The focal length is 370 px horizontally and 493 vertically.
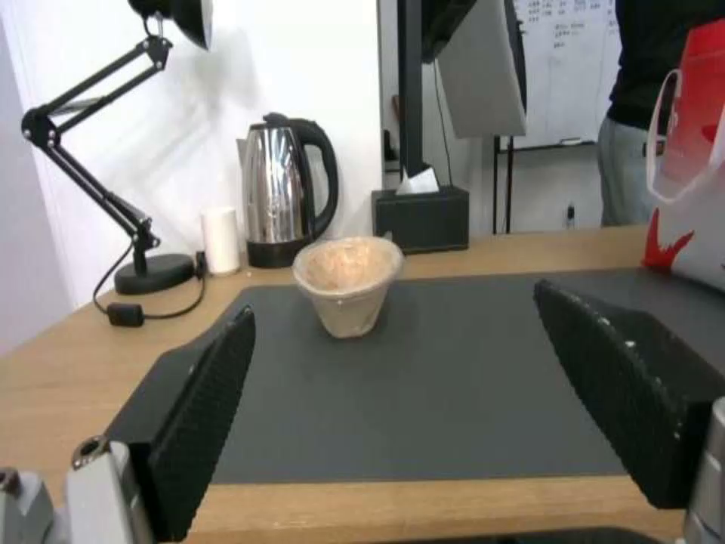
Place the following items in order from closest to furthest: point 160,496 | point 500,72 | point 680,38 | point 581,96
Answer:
1. point 160,496
2. point 680,38
3. point 500,72
4. point 581,96

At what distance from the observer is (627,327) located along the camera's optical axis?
0.090 m

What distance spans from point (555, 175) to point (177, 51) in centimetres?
280.9

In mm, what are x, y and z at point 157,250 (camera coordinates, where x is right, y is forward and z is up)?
(-515, 921, 48)

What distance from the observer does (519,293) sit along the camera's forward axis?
562 mm

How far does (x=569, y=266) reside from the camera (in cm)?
65.9

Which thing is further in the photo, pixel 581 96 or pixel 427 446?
pixel 581 96

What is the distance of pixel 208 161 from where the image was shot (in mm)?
870

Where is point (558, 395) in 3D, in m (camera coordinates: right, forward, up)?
(0.184, 0.343, -0.084)

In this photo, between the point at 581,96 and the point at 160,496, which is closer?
the point at 160,496

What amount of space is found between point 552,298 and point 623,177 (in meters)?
1.306

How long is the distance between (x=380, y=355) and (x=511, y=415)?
153 mm

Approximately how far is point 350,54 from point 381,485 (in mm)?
724

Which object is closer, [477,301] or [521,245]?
[477,301]

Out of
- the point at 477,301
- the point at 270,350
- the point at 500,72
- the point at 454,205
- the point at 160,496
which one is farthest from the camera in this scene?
the point at 500,72

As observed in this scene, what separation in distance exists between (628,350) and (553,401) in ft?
0.930

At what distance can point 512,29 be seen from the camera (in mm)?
1671

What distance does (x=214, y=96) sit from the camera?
83.6 cm

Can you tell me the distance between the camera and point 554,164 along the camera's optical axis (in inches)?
111.75

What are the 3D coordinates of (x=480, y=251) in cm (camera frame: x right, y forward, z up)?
(25.3, 78.5, 3.9)

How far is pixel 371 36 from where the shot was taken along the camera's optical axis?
31.33 inches

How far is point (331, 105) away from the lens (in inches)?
32.76

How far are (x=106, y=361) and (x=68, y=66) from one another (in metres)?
0.662
